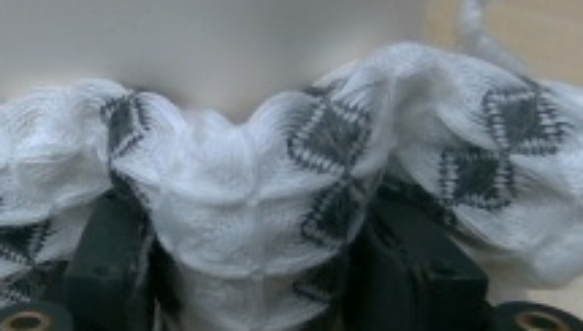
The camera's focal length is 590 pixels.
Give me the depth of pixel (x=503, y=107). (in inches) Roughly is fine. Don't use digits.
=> three inches
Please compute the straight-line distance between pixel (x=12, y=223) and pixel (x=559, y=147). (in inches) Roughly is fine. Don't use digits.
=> three inches
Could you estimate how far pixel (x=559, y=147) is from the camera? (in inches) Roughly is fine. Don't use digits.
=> three inches
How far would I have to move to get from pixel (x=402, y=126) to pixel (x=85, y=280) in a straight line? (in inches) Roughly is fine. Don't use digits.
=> two inches
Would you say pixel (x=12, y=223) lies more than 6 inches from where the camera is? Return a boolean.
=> false
